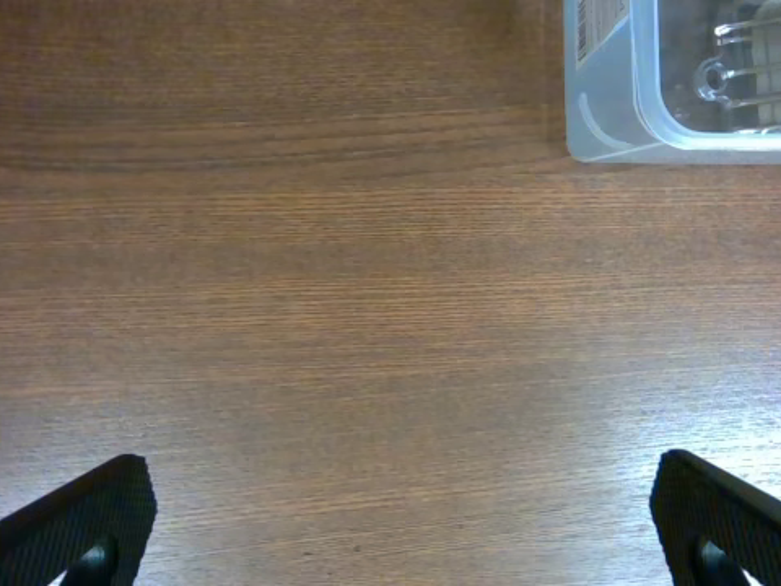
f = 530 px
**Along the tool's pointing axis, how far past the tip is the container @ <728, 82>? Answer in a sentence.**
The forward offset of the container @ <728, 82> from the gripper's fingertips along the approach axis is 23 cm.

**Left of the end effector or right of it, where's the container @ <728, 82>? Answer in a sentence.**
Measured against the claw, the container @ <728, 82> lies right.

